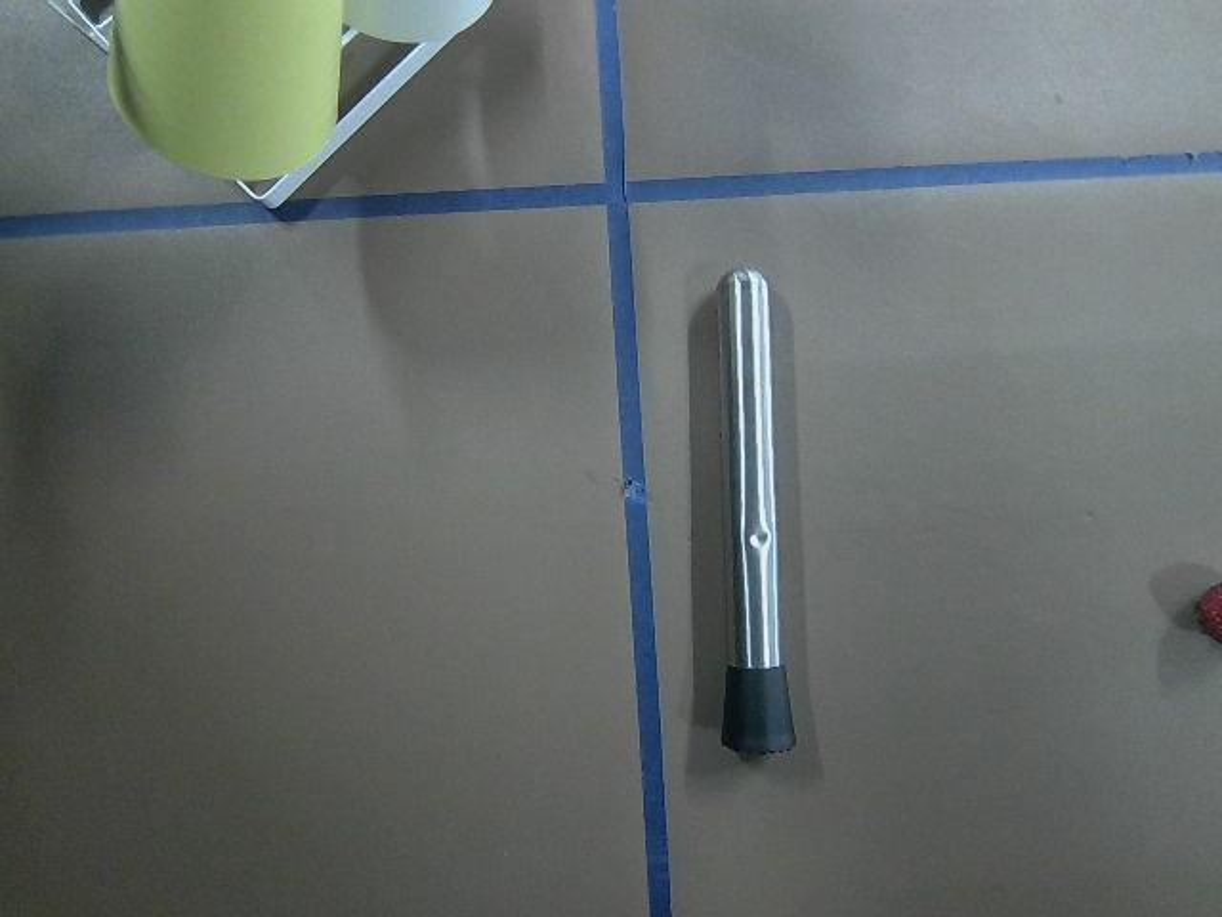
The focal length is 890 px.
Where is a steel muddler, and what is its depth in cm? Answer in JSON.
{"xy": [749, 516], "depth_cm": 38.1}
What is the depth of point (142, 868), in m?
0.39
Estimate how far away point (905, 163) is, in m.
0.40
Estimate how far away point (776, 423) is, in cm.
40.0
